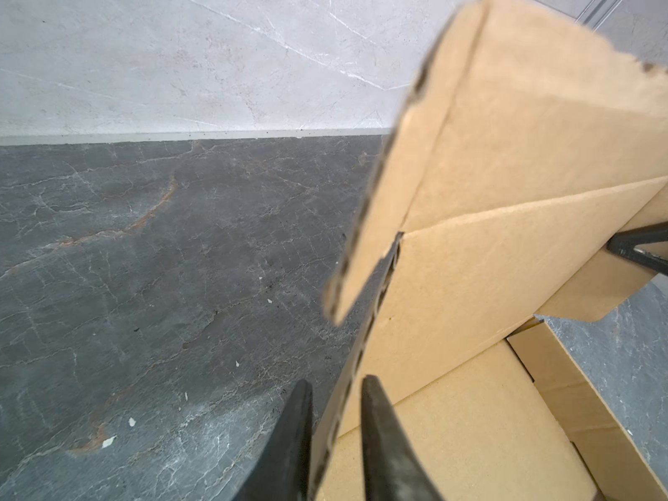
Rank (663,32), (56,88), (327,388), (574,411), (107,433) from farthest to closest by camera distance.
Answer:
1. (663,32)
2. (574,411)
3. (56,88)
4. (327,388)
5. (107,433)

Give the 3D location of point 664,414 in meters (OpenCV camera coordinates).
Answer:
(0.428, 0.199, 0.367)

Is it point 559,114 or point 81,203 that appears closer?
point 559,114

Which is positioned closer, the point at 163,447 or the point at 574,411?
the point at 163,447

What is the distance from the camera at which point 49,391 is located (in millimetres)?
194

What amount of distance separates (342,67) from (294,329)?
34.6cm

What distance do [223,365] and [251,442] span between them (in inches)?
2.25

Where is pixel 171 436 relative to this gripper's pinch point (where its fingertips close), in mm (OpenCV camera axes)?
(-113, 74, 106)

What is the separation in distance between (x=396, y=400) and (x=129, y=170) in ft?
1.106

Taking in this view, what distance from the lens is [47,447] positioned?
0.181 m

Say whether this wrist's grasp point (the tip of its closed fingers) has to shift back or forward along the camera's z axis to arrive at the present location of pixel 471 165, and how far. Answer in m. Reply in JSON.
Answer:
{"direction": "back", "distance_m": 0.031}

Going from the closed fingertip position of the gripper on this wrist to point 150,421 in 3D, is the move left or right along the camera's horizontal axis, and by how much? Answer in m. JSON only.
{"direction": "left", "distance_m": 0.128}

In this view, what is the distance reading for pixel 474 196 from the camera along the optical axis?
2.99 inches

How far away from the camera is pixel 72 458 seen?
182 mm

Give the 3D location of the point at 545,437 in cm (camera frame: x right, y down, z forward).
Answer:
(21.6, 17.8, 29.3)

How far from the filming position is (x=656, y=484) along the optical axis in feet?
0.786

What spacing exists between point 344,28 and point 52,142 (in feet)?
1.143

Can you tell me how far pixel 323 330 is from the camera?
275 mm

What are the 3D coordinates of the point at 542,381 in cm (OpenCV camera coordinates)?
(23.5, 13.7, 31.8)

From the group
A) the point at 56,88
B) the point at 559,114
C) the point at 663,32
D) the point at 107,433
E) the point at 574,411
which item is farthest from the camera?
the point at 663,32

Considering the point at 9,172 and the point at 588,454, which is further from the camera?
the point at 588,454

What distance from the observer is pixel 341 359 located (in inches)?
10.49

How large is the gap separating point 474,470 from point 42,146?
497 mm

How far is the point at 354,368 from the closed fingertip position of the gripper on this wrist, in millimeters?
12

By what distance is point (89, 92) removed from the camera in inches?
11.35

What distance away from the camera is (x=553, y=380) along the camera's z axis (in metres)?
0.309

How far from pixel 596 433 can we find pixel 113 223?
0.499m
